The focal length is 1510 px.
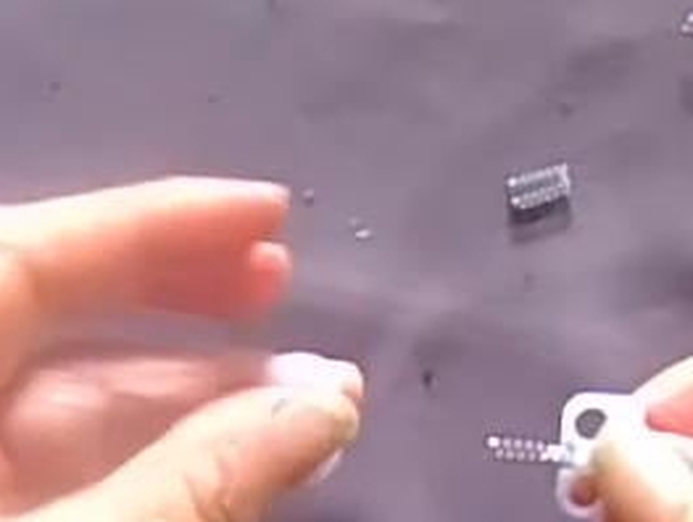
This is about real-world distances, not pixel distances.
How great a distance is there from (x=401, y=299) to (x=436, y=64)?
45mm

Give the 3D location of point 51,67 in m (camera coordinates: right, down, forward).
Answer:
(-0.054, -0.036, 0.285)

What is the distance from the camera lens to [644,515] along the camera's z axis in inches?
8.20

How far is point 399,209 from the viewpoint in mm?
281

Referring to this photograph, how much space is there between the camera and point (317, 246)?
280mm

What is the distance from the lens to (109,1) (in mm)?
286

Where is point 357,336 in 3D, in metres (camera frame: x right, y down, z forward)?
(0.002, 0.014, 0.276)

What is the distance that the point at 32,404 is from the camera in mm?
247

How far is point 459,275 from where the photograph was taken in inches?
10.99

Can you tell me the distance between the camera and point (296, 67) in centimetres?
28.4

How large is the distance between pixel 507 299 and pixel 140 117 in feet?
0.248

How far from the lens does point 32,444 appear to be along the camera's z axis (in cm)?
24.7

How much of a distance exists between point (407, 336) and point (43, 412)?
0.222 feet

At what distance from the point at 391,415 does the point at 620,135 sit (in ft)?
0.222

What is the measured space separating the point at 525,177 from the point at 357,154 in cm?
3.2

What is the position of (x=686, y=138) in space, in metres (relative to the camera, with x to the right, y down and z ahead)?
(0.064, -0.023, 0.281)

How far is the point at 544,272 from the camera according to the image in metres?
0.279
